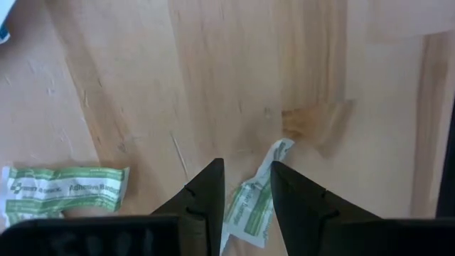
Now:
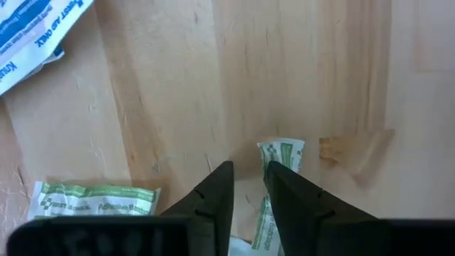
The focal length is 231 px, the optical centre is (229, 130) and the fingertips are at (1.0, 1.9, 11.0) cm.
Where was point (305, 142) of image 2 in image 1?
[269, 116]
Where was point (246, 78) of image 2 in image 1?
[204, 53]
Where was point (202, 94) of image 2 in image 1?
[162, 72]
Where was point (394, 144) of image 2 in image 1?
[355, 115]
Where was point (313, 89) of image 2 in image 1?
[272, 64]
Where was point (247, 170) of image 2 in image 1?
[212, 146]
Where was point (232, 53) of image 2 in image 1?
[189, 29]
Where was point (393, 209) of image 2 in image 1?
[355, 182]
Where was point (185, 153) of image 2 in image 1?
[150, 132]
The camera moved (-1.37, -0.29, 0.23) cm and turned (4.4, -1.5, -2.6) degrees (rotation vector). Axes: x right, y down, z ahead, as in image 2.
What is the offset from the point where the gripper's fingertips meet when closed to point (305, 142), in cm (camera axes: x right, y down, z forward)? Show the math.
Match in image 1: (269, 116)
Lens distortion: small
With the camera's turn undone = (269, 116) rotated by (-4.4, 1.5, 2.6) degrees = (275, 136)
Parallax in x = 275 - 305 = -30 px
Pixels from centre = 275 - 229 = 46 px
Depth = (focal length × move right - pixels from centre × move ahead) / parallax = (231 × (-1.37) - 46 × 0.23) / (-30) = (-316.47 - 10.58) / (-30) = -327.05 / (-30) = 10.9 cm
Right of the camera = (x - centre x) × depth / focal length = (305 - 229) × 10.9 / 231 = 3.6 cm
Down from the camera = (y - centre y) × depth / focal length = (142 - 130) × 10.9 / 231 = 0.6 cm
From the fingertips = (right, down, depth) - fingertips = (3.6, 0.6, 10.9) - (1.0, 1.9, 11.0) = (2.6, -1.3, -0.1) cm
Would the fingertips close on that exact spot? maybe
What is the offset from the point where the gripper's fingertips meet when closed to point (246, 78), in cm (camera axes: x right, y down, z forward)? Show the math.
Match in image 1: (204, 53)
Lens distortion: small
With the camera's turn undone = (204, 53) rotated by (-4.4, 1.5, 2.6) degrees = (214, 72)
Parallax in x = 214 - 246 = -32 px
Pixels from centre = 214 - 229 = -15 px
Depth = (focal length × move right - pixels from centre × move ahead) / parallax = (231 × (-1.37) - (-15) × 0.23) / (-32) = (-316.47 - (-3.45)) / (-32) = -313.02 / (-32) = 9.8 cm
Right of the camera = (x - centre x) × depth / focal length = (246 - 229) × 9.8 / 231 = 0.7 cm
Down from the camera = (y - centre y) × depth / focal length = (78 - 130) × 9.8 / 231 = -2.2 cm
From the fingertips = (right, down, depth) - fingertips = (0.7, -2.2, 9.8) - (1.0, 1.9, 11.0) = (-0.3, -4.1, -1.2) cm
Would the fingertips close on that exact spot? no
